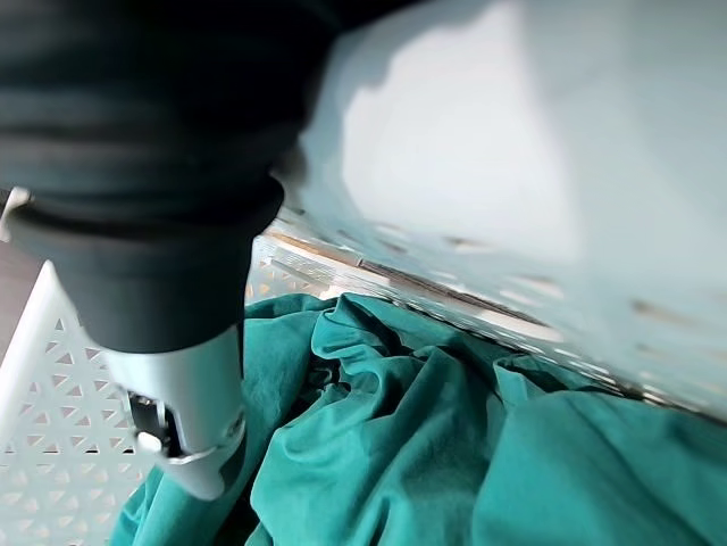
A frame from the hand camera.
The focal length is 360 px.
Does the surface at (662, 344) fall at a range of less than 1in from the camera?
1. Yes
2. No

2. No

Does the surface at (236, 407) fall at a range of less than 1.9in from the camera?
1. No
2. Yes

1. No

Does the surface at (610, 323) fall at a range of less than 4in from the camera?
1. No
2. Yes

2. Yes

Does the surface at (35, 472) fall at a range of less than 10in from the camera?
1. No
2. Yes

2. Yes

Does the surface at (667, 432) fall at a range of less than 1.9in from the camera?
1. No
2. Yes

1. No

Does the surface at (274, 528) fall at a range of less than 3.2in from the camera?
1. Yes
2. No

2. No

